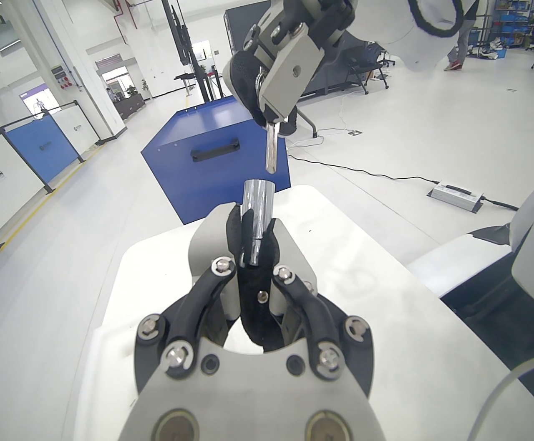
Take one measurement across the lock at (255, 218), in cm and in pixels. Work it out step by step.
Physical span ≈ 5.2 cm
Edges: (251, 264), (259, 179)
Apparent span = √((259 - 251)² + (264 - 179)²) = 85 px
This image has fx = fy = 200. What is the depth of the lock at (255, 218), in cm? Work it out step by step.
Depth = focal length × physical span / apparent span = 200 × 5.2 / 85 = 12.2 cm
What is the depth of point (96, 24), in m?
4.625
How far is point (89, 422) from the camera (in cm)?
24.5
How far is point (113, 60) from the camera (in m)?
5.332
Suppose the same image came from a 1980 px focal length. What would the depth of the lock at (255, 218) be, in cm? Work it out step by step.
Depth = focal length × physical span / apparent span = 1980 × 5.2 / 85 = 121.1 cm
